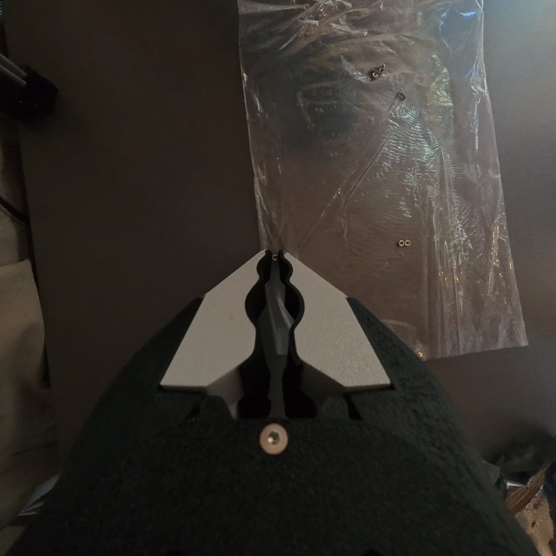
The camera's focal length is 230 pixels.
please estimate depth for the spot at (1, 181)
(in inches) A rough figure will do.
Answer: The spot at (1, 181) sits about 6 inches away.
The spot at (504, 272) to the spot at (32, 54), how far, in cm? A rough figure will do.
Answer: Best guess: 35 centimetres.
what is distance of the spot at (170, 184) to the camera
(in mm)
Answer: Approximately 154 millimetres.
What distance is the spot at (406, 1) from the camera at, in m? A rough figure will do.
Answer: The depth is 0.18 metres.
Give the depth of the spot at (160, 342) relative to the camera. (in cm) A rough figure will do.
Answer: Approximately 8 centimetres.
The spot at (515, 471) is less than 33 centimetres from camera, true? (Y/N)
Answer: Y
